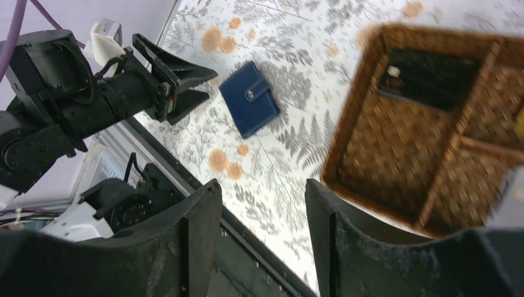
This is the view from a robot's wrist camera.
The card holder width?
roughly 7.8 cm

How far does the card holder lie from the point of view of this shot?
roughly 42.6 cm

